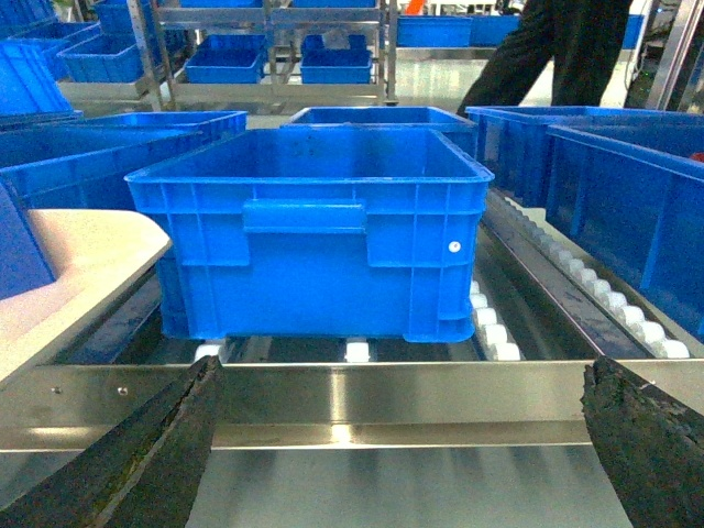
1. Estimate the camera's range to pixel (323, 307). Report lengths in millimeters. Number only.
424
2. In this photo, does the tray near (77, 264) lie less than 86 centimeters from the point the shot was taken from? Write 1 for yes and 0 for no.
1
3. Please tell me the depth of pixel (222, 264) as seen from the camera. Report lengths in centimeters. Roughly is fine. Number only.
40
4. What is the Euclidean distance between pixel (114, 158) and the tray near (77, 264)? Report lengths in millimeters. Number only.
245
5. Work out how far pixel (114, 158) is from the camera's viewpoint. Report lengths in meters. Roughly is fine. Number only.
0.55
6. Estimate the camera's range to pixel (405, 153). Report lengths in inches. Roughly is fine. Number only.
31
